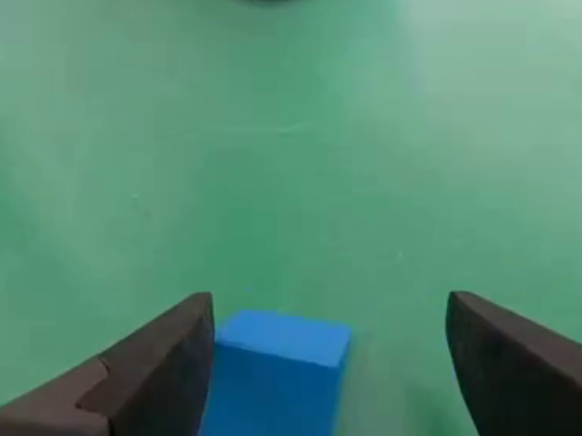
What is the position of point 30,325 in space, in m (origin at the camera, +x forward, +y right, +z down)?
(0.140, -0.075, 0.031)

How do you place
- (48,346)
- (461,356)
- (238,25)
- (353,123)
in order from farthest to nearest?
(238,25)
(353,123)
(48,346)
(461,356)

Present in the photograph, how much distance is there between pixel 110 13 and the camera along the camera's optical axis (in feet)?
0.883

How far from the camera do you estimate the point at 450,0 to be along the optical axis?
258mm

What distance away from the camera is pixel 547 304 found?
13.7 centimetres

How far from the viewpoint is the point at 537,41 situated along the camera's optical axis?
0.227 m

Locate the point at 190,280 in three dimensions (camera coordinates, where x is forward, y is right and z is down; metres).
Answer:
(0.149, -0.030, 0.019)

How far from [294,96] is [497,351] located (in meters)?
0.148

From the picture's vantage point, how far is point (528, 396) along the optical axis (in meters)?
0.076

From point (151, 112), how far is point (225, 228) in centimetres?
7.5

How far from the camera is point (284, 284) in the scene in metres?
0.146

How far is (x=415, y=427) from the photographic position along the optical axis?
0.382 ft

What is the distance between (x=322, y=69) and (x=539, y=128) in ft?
0.301

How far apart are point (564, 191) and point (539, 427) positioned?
11.2 cm

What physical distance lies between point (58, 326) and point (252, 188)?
7.5cm

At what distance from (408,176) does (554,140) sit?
5.7 centimetres

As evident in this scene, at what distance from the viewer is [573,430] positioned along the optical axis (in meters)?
0.067

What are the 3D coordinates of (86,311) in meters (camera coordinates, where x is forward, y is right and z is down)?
(0.143, -0.060, 0.027)

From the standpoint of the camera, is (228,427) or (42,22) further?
(42,22)

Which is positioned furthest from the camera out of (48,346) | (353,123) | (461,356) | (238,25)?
(238,25)

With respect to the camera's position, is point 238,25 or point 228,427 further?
point 238,25

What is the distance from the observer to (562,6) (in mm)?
247

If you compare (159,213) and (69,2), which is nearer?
(159,213)
